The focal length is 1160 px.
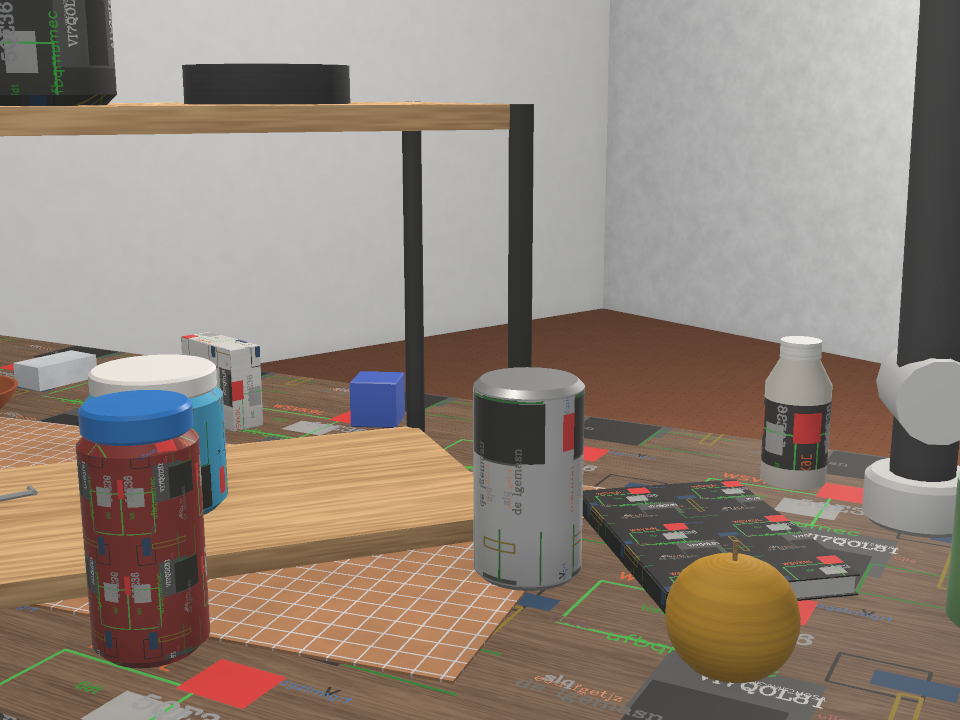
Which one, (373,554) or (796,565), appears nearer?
(796,565)

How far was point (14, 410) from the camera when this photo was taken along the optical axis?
108.4cm

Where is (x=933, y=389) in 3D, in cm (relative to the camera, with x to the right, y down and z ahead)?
(29.4, 1.9, 75.2)

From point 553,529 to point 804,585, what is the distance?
0.15m

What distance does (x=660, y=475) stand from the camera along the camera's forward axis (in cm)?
89.8

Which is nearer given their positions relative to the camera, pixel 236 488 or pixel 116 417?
pixel 116 417

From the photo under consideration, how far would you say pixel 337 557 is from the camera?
28.75 inches

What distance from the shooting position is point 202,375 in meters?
0.75

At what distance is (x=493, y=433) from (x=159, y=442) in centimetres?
19.1

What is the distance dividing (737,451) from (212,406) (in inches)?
17.26

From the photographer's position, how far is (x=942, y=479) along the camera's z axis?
0.78 metres

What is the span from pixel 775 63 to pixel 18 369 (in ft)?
11.36

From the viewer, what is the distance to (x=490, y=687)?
1.898ft

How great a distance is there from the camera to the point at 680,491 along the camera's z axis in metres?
0.82

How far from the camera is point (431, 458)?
2.904 ft

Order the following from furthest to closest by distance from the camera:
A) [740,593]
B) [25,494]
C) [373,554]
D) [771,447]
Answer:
[771,447]
[25,494]
[373,554]
[740,593]

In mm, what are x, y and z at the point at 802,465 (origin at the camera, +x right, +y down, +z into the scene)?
(239, 78, 861)
